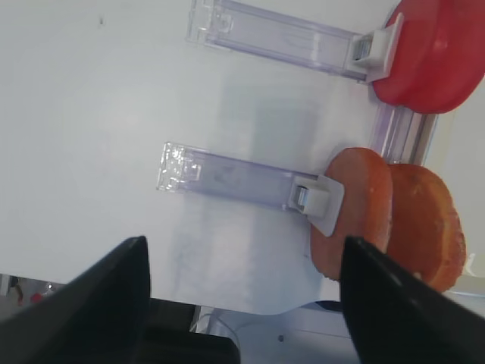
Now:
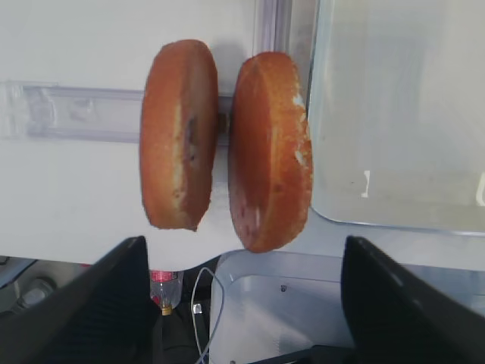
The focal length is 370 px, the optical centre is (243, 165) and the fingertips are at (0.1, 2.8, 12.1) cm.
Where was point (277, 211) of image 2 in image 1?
[444, 277]
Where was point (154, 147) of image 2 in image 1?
[378, 226]
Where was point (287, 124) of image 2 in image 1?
[451, 221]
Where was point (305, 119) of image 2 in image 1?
[457, 218]
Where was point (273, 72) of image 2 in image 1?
[435, 184]
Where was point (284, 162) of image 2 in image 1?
[451, 246]
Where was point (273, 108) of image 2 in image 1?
[442, 210]
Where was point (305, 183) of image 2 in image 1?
[461, 261]
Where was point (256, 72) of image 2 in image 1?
[416, 180]
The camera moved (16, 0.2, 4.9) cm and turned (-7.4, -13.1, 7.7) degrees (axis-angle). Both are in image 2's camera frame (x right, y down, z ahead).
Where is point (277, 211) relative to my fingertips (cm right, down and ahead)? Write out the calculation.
In image 1: (444, 277)
Lens distortion: small
With the camera's turn undone = (444, 277) rotated by (7.4, 13.1, -7.7) degrees = (576, 204)
Disparity in x = 576 - 277 = 299 px
Pixels from centre = 576 - 243 = 333 px
Depth = (focal length * move right - pixels from centre * move ahead) / disparity = (370 * 16 - 333 * 4.9) / 299 = (5920 - 1631.7) / 299 = 4288.3 / 299 = 14.3 cm
Right of the camera = (x - centre x) * depth / focal length = (277 - 243) * 14.3 / 370 = 1.3 cm
Down from the camera = (y - centre y) * depth / focal length = (211 - 165) * 14.3 / 370 = 1.8 cm
Offset = (right, down, depth) - fingertips = (1.3, 1.8, 14.3) - (0.1, 2.8, 12.1) = (1.2, -1.0, 2.2) cm
Between the fingers? no
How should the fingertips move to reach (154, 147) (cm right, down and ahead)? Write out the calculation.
In image 1: (378, 226)
Lens distortion: small
With the camera's turn undone = (378, 226) rotated by (7.4, 13.1, -7.7) degrees = (487, 155)
Disparity in x = 487 - 154 = 333 px
Pixels from centre = 487 - 243 = 244 px
Depth = (focal length * move right - pixels from centre * move ahead) / disparity = (370 * 16 - 244 * 4.9) / 333 = (5920 - 1195.6) / 333 = 4724.4 / 333 = 14.2 cm
Right of the camera = (x - centre x) * depth / focal length = (154 - 243) * 14.2 / 370 = -3.4 cm
Down from the camera = (y - centre y) * depth / focal length = (147 - 165) * 14.2 / 370 = -0.7 cm
Offset = (right, down, depth) - fingertips = (-3.4, -0.7, 14.2) - (0.1, 2.8, 12.1) = (-3.5, -3.5, 2.1) cm
Between the fingers? no
